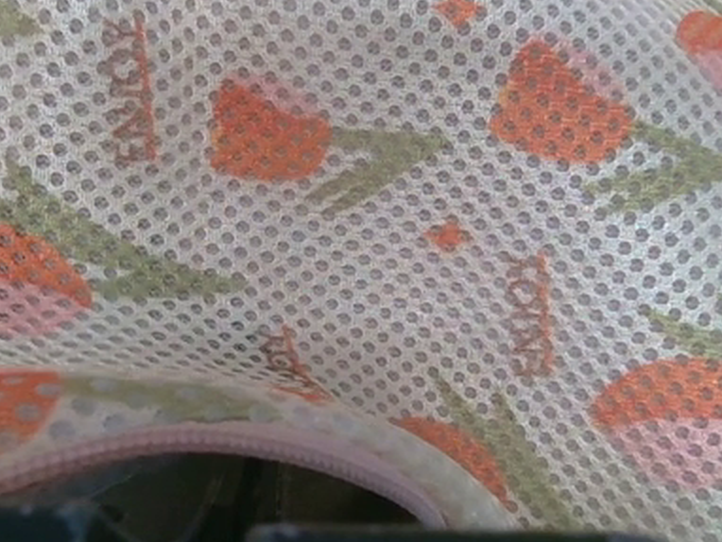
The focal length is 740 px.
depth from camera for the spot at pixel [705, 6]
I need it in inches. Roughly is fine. Approx. 5 inches
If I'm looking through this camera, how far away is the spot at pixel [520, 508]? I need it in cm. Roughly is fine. Approx. 12 centimetres
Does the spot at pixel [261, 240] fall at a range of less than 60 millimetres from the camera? No
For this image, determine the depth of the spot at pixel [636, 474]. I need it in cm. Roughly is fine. Approx. 12 centimetres
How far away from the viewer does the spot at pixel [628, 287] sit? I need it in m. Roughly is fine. Approx. 0.13 metres
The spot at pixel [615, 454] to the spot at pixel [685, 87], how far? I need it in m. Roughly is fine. Approx. 0.06 metres
